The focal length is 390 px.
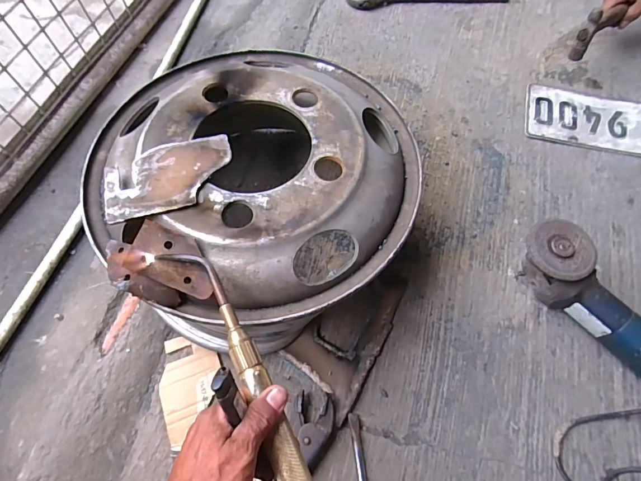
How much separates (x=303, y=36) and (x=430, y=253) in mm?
597

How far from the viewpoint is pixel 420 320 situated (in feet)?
1.983

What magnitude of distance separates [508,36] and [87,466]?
1.133 m

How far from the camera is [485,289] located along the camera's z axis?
0.627 meters

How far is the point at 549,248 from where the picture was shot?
1.794 ft

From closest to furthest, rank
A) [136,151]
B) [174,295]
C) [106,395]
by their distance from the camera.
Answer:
1. [174,295]
2. [136,151]
3. [106,395]

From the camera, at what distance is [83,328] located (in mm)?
586

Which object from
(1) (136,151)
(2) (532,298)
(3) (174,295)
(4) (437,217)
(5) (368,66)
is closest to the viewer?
(3) (174,295)

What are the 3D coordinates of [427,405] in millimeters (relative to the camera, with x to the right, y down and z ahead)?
(151, 232, 552)

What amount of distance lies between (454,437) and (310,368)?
0.707 feet

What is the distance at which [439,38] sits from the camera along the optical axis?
902mm

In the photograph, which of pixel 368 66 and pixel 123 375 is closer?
pixel 123 375

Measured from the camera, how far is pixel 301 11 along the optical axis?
0.936 m

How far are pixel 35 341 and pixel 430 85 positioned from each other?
33.66 inches

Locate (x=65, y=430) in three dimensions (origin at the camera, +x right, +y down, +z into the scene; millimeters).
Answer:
(-341, 254, 523)

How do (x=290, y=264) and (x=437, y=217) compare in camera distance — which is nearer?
(x=290, y=264)

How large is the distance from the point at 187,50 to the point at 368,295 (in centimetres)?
69.4

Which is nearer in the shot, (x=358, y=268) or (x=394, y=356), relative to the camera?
(x=358, y=268)

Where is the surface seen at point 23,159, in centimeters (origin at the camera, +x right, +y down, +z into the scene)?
(-53.4, -14.5, 70.5)

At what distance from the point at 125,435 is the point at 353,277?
15.44 inches

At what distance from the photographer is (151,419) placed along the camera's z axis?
552mm

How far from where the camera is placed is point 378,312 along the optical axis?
0.600 metres

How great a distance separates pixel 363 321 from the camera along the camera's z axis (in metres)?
0.603
